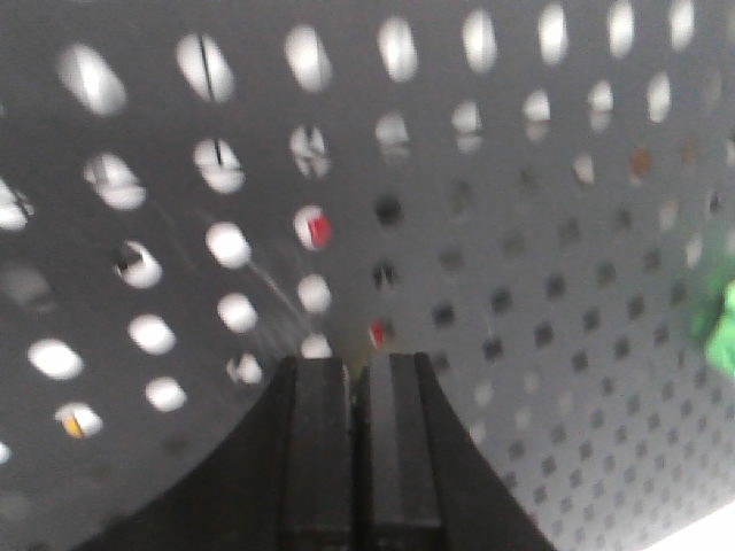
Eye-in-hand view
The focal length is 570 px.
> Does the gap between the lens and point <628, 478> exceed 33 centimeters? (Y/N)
N
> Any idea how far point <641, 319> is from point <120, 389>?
about 14.8 centimeters
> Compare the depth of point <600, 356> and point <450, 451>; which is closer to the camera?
point <450, 451>
